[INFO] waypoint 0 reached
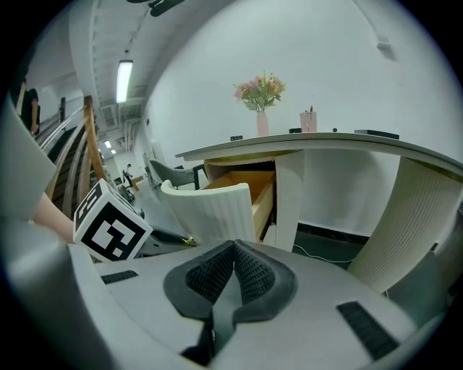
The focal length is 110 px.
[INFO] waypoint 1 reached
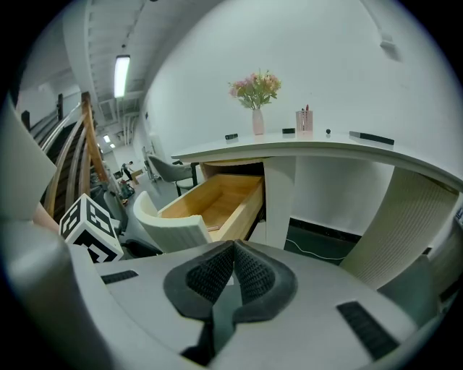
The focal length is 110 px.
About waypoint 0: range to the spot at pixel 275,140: 6.4 inches.
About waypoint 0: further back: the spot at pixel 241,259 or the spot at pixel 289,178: The spot at pixel 289,178.
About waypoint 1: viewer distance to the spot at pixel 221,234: 7.2 inches.
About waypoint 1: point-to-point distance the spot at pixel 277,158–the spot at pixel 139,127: 176.2 inches.
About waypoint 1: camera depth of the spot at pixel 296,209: 31.2 inches.
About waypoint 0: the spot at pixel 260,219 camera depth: 9.2 inches.
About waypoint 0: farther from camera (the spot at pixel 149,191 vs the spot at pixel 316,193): The spot at pixel 149,191.
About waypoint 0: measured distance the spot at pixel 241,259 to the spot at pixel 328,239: 39.3 inches.
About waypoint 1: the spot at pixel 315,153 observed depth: 6.0 inches.
